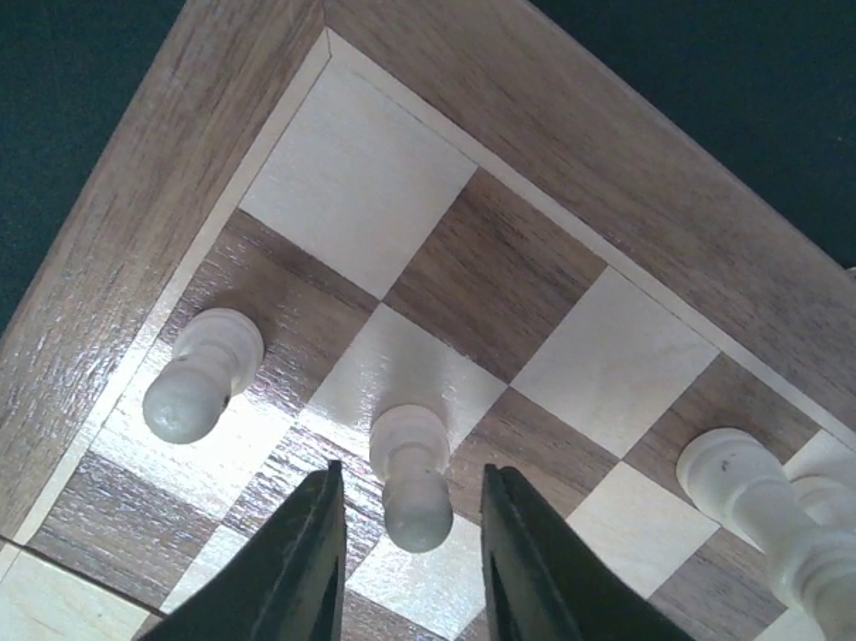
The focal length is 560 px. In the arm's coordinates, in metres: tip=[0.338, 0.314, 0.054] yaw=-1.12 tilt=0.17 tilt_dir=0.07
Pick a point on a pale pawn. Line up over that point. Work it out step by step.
Pale pawn: at (412, 450)
Spot straight below the gripper: (413, 495)
Error right in the image ≈ 0.000 m
Error up in the image ≈ 0.005 m
Image right, in the arm's axes = (cos(yaw), sin(yaw)) = (cos(-1.12), sin(-1.12)) = (0.436, -0.900)
Image up, in the arm's axes = (-sin(yaw), cos(yaw)) = (0.900, 0.436)
Move = error right · image right + error up · image up = 0.000 · (0.436, -0.900) + 0.005 · (0.900, 0.436) = (0.005, 0.002) m
Goal = tip + move = (0.338, 0.314) + (0.005, 0.002) = (0.343, 0.316) m
Length of the move = √(0.005² + 0.002²) = 0.005 m
Already lined up (within 0.02 m)? 0.005 < 0.02, so yes
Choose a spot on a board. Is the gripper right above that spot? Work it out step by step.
Board: at (545, 118)
Spot straight below the gripper: (413, 495)
Error right in the image ≈ 0.025 m
Error up in the image ≈ 0.062 m
Image right, in the arm's axes = (cos(yaw), sin(yaw)) = (cos(-1.12), sin(-1.12)) = (0.436, -0.900)
Image up, in the arm's axes = (-sin(yaw), cos(yaw)) = (0.900, 0.436)
Move = error right · image right + error up · image up = 0.025 · (0.436, -0.900) + 0.062 · (0.900, 0.436) = (0.067, 0.005) m
Goal = tip + move = (0.338, 0.314) + (0.067, 0.005) = (0.405, 0.319) m
Length of the move = √(0.067² + 0.005²) = 0.067 m
Lined up (within 0.02 m)? 0.067 ≥ 0.02, so no
